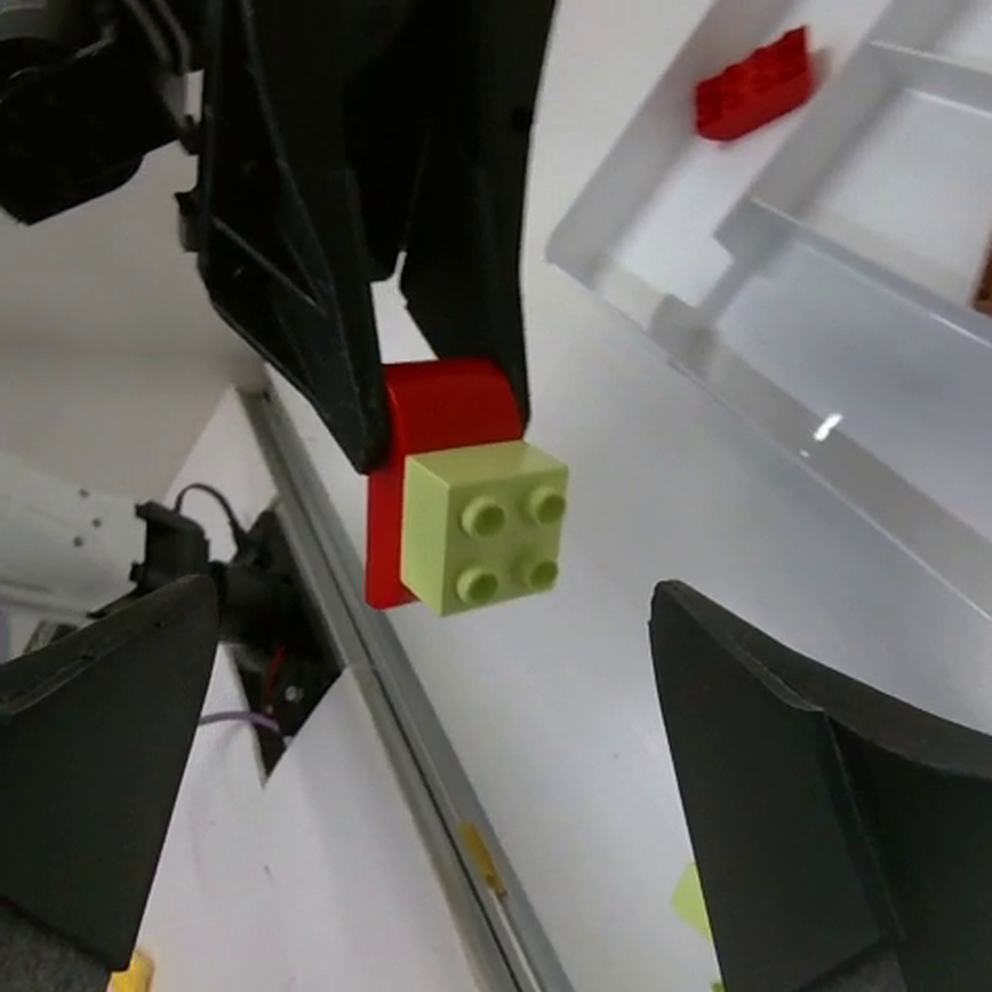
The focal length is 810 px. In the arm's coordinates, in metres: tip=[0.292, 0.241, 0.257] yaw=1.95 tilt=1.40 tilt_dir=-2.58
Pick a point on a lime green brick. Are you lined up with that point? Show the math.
Lime green brick: pixel (482, 507)
Where the gripper would land if lowered vertically: (909, 738)
Gap right in the picture ≈ 0.001 m
Gap up in the picture ≈ 0.021 m
Picture right, in the arm's axes = (cos(yaw), sin(yaw)) = (cos(1.95), sin(1.95)) = (-0.370, 0.929)
Picture up, in the arm's axes = (-sin(yaw), cos(yaw)) = (-0.929, -0.370)
Move = gap right × picture right + gap up × picture up = 0.001 × (-0.370, 0.929) + 0.021 × (-0.929, -0.370) = (-0.020, -0.007) m
Goal = tip + move = (0.292, 0.241) + (-0.020, -0.007) = (0.272, 0.234) m
Length of the move = √((-0.020)² + (-0.007)²) = 0.021 m
Lined up (within 0.02 m)? 0.021 ≥ 0.02, so no
